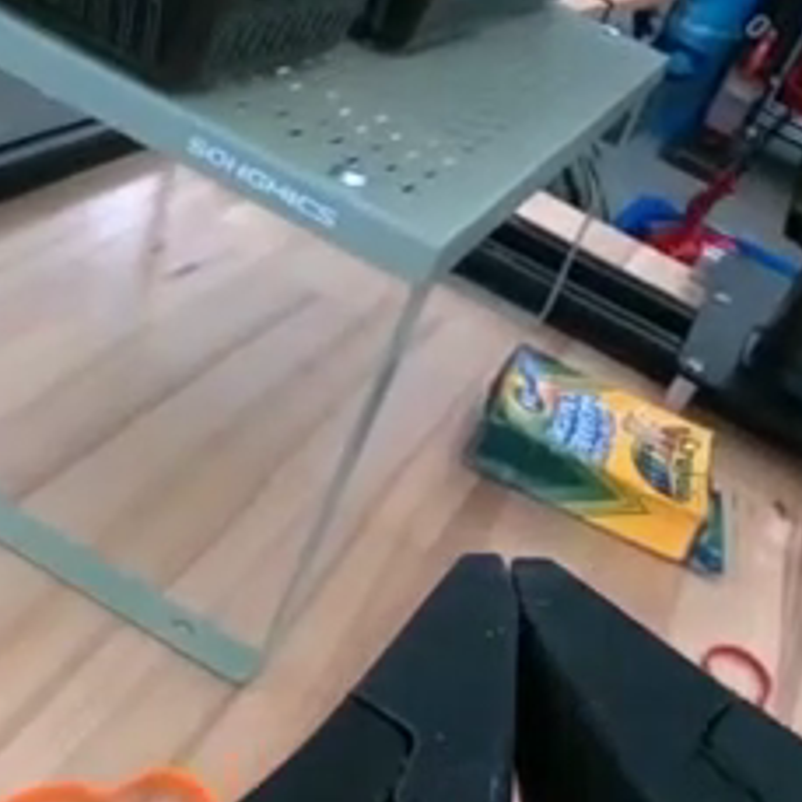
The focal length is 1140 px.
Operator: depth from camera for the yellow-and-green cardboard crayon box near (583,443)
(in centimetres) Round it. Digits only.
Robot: 47
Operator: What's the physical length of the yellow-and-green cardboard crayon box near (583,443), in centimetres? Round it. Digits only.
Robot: 10
